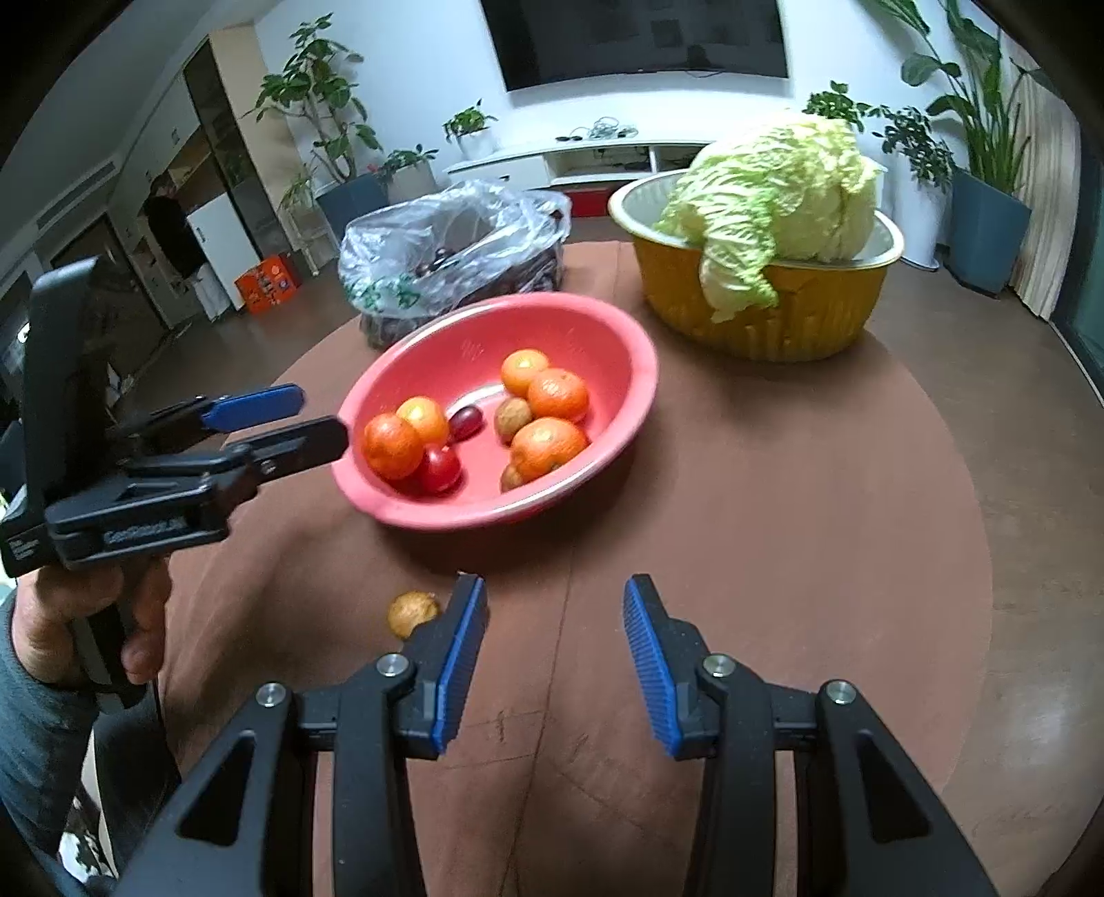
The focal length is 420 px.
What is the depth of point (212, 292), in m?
2.377
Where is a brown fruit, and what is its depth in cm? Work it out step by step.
Position in the image: (511, 415)
Edges: (496, 433), (526, 401)
Size in pixels = √((526 - 496)² + (433 - 401)²) = 44 px
Actual size ≈ 2.7 cm
Distance = focal length · actual size / size in pixels = 420 · 2.7 / 44 = 25.8 cm
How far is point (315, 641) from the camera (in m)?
0.211
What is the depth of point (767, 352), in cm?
27.4
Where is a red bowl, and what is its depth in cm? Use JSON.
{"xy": [450, 362], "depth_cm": 29.6}
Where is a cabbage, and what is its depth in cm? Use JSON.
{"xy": [791, 188], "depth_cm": 15.3}
